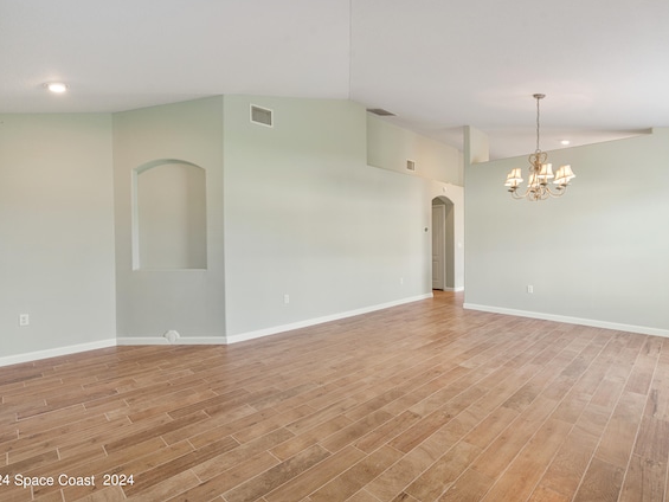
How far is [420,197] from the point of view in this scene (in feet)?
23.7

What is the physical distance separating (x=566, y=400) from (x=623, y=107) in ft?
12.1

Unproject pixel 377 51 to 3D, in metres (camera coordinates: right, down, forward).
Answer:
(0.43, -1.98, 3.45)

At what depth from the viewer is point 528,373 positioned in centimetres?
326

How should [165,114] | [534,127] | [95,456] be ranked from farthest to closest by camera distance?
1. [534,127]
2. [165,114]
3. [95,456]

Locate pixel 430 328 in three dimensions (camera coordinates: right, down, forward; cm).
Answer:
(138, 111, 494)

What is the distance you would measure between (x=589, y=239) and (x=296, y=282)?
4301 mm

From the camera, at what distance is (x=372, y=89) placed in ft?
15.4

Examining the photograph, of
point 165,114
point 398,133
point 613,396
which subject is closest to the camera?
point 613,396

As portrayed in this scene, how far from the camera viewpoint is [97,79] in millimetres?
3485

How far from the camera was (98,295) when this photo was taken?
4.40 metres

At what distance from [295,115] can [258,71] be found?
1.21m

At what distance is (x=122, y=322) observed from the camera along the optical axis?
448 centimetres

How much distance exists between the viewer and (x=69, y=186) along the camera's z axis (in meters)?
4.23

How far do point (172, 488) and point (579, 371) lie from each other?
3.54 meters

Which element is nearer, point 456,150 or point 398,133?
point 398,133

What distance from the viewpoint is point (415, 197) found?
7064mm

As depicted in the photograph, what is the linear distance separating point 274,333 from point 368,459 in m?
2.92

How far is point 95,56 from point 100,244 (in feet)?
7.38

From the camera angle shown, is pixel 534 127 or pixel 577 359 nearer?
pixel 577 359

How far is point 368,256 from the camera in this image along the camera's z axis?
20.0 ft

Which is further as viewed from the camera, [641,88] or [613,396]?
[641,88]

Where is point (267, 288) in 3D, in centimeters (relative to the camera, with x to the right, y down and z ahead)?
(-90, 50, 471)
